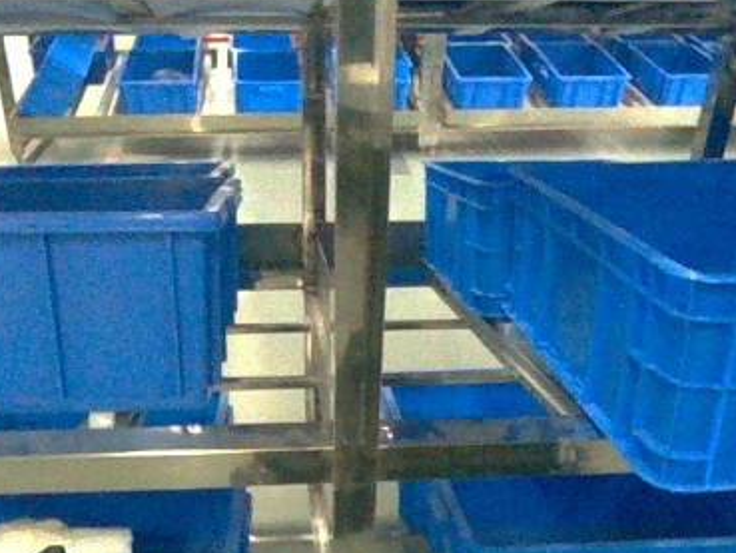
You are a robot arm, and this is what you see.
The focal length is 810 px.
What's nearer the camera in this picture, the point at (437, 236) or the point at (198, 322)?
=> point at (198, 322)
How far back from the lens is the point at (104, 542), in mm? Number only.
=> 875
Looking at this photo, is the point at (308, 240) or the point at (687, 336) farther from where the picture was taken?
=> point at (308, 240)
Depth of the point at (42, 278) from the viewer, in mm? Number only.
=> 642
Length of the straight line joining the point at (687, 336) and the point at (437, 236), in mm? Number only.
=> 694
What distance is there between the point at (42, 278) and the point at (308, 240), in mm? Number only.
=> 647
